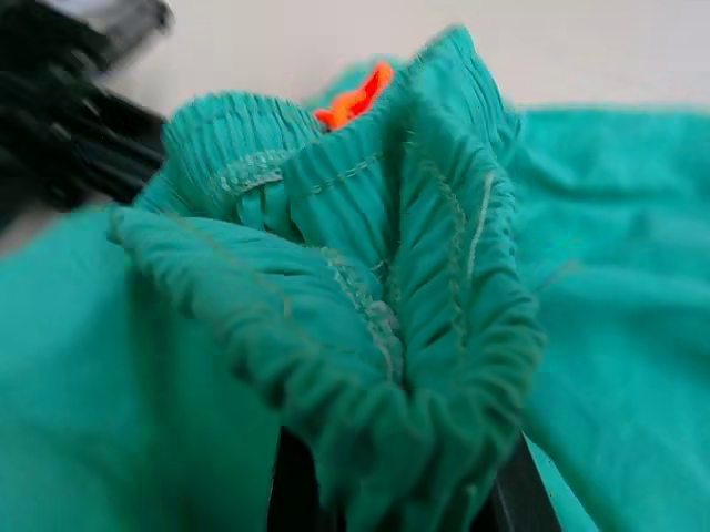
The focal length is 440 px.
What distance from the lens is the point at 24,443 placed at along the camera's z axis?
106mm

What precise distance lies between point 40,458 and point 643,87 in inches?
11.09

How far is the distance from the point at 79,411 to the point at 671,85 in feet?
0.93

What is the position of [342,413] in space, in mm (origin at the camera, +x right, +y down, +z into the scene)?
(-2, 23, 65)

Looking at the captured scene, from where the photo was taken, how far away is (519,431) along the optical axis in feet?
0.22

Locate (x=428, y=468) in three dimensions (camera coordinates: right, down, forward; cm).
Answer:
(1.1, 3.0, 6.4)

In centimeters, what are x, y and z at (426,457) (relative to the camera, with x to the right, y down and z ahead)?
(1.1, 2.9, 6.4)

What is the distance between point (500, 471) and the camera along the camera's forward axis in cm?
6.3

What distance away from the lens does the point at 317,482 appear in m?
0.06

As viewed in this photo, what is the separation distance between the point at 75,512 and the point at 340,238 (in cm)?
8.8

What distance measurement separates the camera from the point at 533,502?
5.9 cm

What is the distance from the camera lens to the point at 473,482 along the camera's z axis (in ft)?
0.21

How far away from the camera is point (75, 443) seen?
0.11 m

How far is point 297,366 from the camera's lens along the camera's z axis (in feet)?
0.23

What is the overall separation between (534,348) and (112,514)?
103 mm

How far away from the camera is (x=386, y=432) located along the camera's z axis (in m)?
0.06

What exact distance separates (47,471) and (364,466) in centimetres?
8.8
